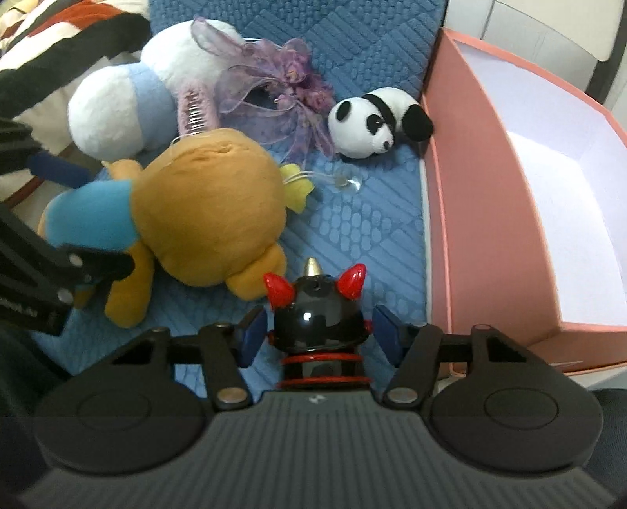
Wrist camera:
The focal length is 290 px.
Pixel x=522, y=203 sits 10.1 cm from the camera.
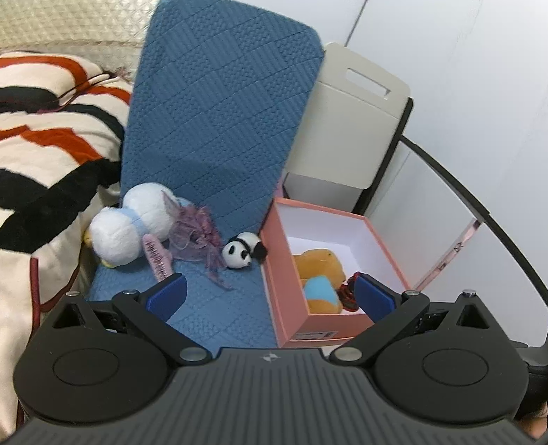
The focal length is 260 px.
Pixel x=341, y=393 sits 4.9 cm from the camera.
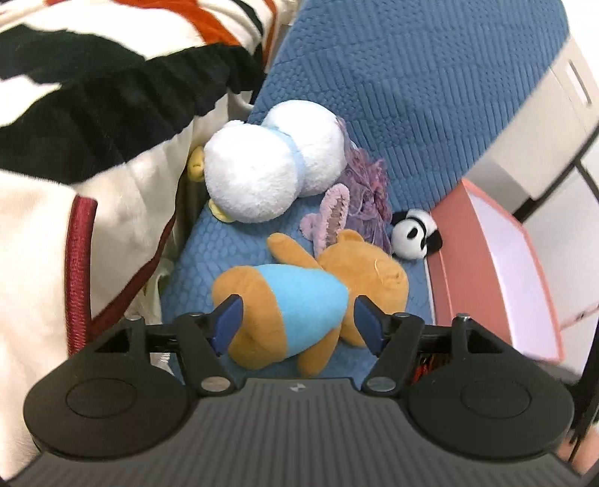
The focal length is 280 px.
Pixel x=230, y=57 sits 29.5 cm from the camera.
